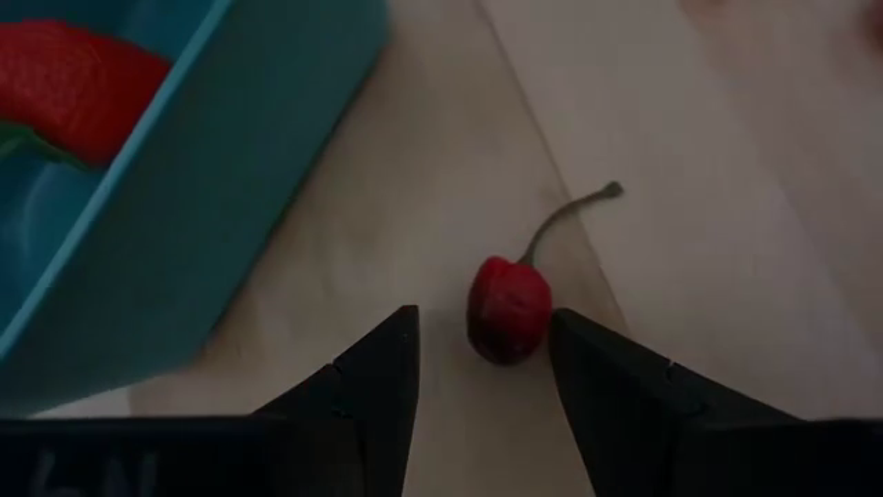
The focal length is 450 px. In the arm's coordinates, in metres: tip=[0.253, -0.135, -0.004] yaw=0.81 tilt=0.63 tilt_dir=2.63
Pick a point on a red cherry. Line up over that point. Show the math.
Red cherry: at (507, 307)
Spot straight below the gripper: (486, 331)
Error right in the picture: about 0.006 m
Error up in the picture: about 0.004 m
Picture right, in the arm's axes = (cos(yaw), sin(yaw)) = (cos(0.81), sin(0.81)) = (0.689, 0.724)
Picture up, in the arm's axes = (-sin(yaw), cos(yaw)) = (-0.724, 0.689)
Move = error right * picture right + error up * picture up = 0.006 * (0.689, 0.724) + 0.004 * (-0.724, 0.689) = (0.001, 0.007) m
Goal = tip + move = (0.253, -0.135) + (0.001, 0.007) = (0.254, -0.128) m
Length of the move = sqrt(0.001^2 + 0.007^2) = 0.007 m
Lined up already (within 0.02 m)? 0.007 < 0.02, so yes
